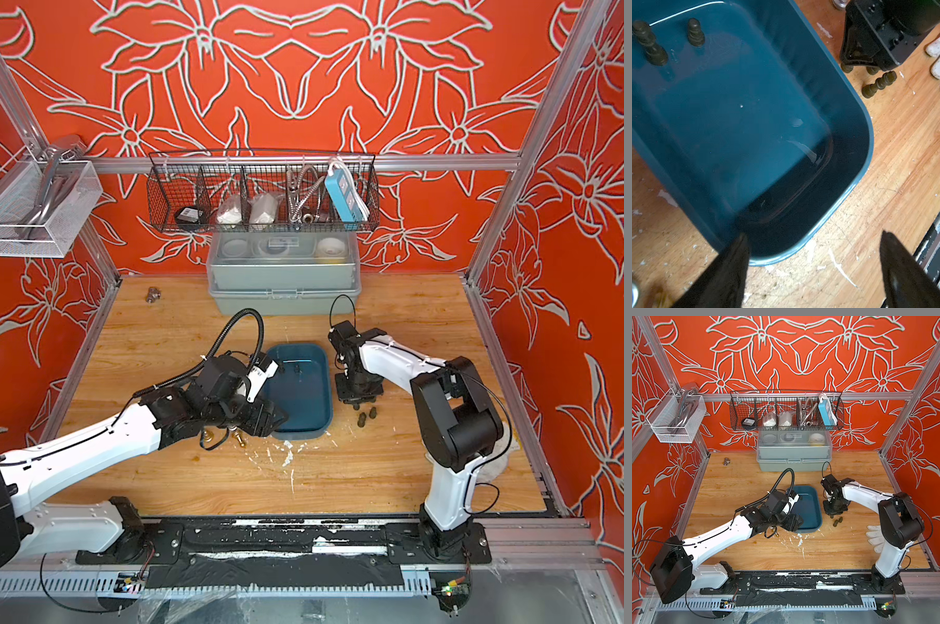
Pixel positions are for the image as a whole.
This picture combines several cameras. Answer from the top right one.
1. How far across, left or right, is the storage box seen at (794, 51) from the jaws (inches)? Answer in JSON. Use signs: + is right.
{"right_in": -0.8}
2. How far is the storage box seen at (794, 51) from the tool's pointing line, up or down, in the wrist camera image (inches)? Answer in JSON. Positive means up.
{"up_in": 2.1}
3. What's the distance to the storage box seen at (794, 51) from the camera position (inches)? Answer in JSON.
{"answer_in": 9.0}
